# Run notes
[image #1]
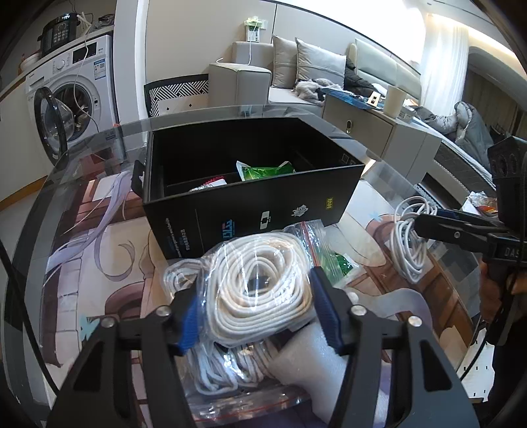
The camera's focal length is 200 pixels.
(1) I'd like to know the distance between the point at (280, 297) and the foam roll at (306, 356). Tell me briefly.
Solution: Around 3.5 centimeters.
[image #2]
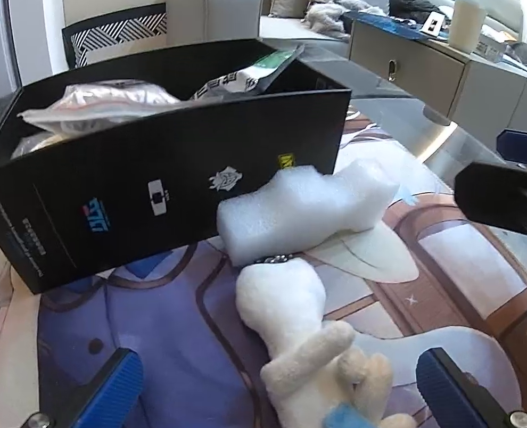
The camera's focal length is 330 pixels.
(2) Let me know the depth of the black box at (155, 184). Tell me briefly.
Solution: Depth: 13.4 centimeters.
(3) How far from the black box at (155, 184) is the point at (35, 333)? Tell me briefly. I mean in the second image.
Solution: Roughly 9.3 centimeters in a straight line.
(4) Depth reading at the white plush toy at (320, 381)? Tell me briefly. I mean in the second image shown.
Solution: Looks like 9.3 centimeters.
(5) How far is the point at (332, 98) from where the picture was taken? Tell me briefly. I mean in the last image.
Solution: Depth: 14.5 centimeters.
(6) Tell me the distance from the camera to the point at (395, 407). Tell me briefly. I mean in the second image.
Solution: Depth: 10.6 centimeters.
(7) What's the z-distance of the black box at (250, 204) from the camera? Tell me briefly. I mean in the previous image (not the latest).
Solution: Maybe 13.4 centimeters.
